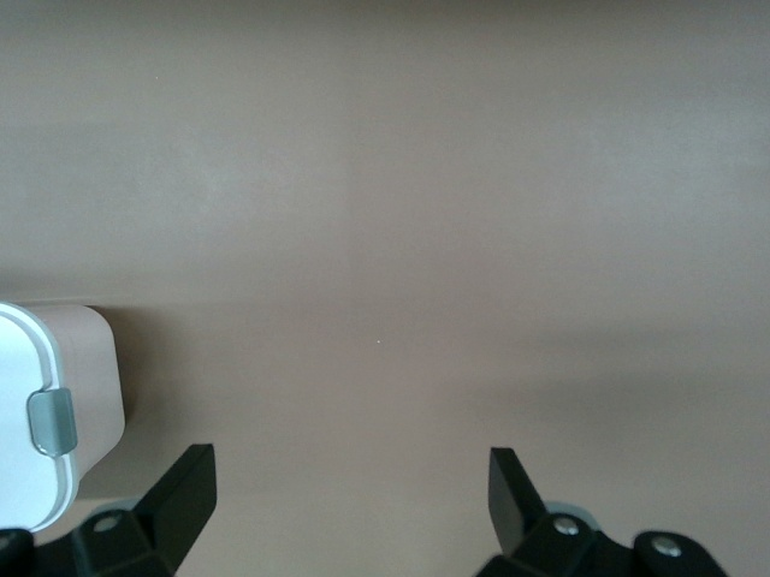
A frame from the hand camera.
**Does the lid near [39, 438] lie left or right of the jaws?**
left

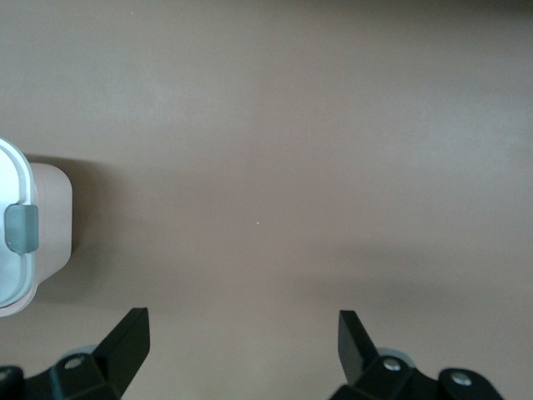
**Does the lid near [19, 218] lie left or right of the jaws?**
left

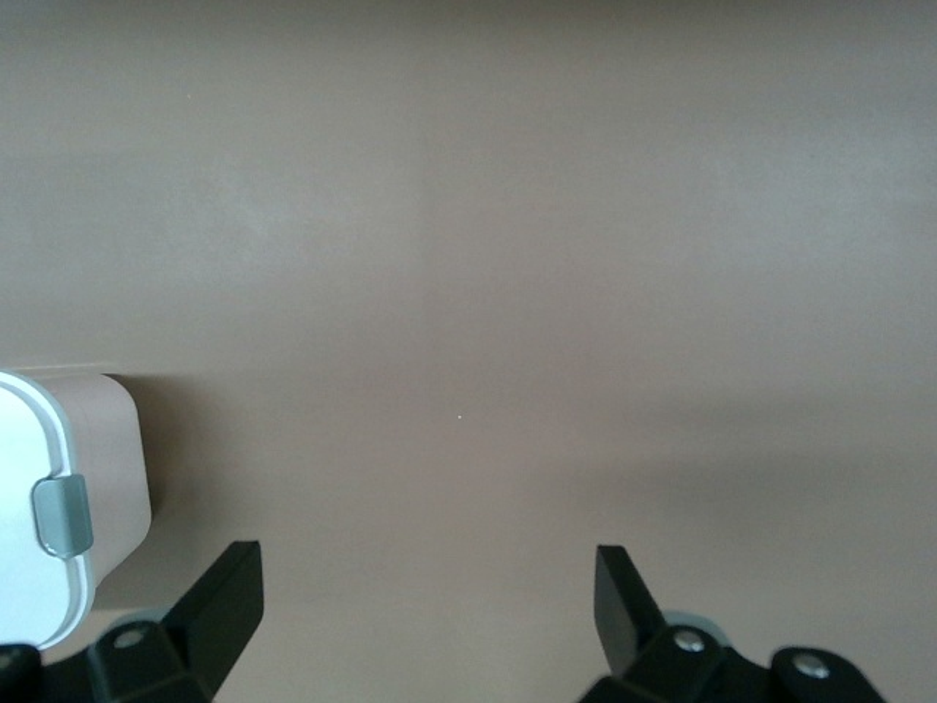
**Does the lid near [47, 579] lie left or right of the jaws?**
left

